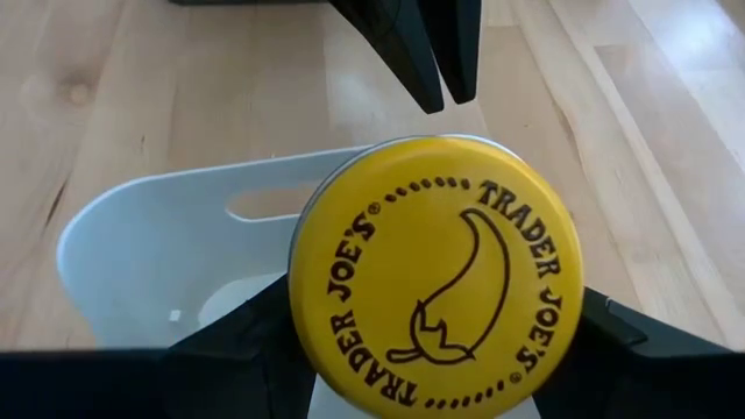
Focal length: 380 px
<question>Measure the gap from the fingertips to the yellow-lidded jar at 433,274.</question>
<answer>45mm</answer>
